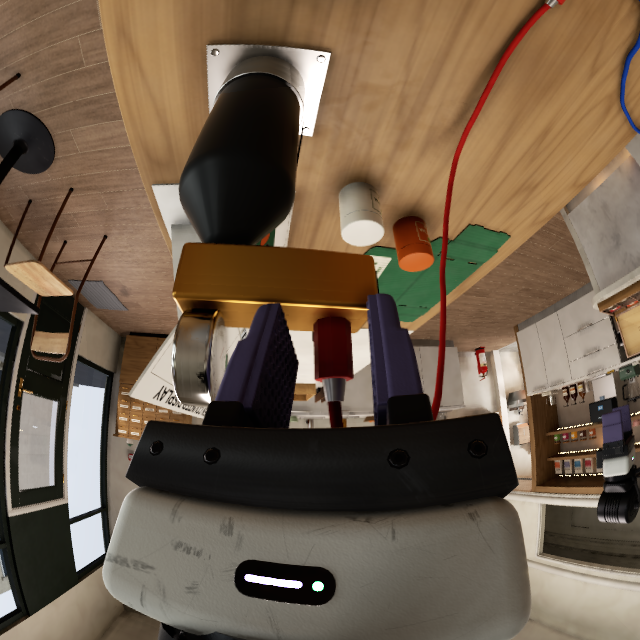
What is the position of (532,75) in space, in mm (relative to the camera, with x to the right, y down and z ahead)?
(213, -245, 170)

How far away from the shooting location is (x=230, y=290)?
121 mm

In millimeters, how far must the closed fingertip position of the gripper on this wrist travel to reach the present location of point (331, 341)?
4

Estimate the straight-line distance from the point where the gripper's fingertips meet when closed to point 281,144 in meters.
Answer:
0.112

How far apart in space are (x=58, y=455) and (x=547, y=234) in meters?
4.411

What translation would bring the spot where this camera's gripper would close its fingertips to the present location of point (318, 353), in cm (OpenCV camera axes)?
(-0.5, 0.9, 0.1)

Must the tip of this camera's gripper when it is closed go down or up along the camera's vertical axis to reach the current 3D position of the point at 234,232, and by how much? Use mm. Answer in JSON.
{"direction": "up", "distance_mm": 49}

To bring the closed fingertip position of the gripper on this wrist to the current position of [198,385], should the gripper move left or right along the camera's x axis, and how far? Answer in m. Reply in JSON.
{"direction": "left", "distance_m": 0.051}

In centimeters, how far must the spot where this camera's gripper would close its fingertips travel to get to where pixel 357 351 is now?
94.6

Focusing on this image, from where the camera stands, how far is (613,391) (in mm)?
1863

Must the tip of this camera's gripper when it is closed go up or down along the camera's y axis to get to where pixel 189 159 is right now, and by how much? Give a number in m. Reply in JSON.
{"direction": "up", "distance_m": 0.096}

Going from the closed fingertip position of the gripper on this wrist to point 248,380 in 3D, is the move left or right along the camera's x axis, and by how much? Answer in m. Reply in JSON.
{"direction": "left", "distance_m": 0.027}

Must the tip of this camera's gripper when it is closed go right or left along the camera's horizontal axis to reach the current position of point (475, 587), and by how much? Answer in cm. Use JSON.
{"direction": "right", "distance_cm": 2.3}

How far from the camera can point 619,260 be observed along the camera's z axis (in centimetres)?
90.0

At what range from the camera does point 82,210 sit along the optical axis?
1269 millimetres

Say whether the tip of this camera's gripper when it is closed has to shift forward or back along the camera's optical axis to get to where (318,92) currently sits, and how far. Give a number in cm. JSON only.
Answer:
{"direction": "forward", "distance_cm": 9.3}

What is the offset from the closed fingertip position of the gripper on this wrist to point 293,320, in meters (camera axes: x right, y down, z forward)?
(-0.017, -0.005, 0.011)

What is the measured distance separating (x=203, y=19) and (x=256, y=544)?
0.322 m

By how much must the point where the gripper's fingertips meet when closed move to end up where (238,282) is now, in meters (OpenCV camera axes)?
(-0.039, -0.022, -0.008)

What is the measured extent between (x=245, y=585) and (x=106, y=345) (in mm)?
3904
